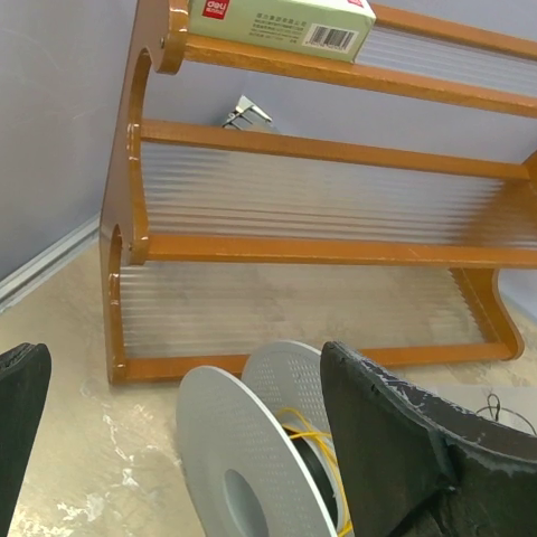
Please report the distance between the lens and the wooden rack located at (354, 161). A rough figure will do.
48 centimeters
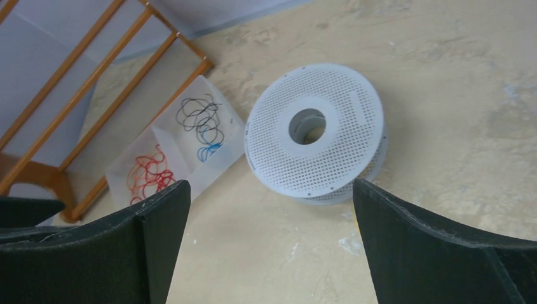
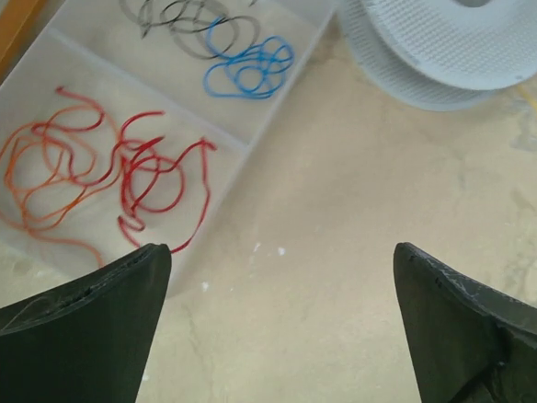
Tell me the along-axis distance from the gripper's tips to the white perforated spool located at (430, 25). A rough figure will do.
23 centimeters
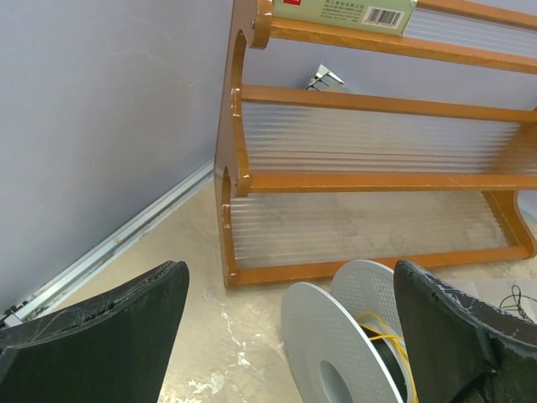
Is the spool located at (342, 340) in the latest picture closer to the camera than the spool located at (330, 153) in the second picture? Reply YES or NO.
YES
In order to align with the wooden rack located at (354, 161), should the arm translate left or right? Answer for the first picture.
right
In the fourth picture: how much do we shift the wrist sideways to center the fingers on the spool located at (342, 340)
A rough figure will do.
3 centimeters right
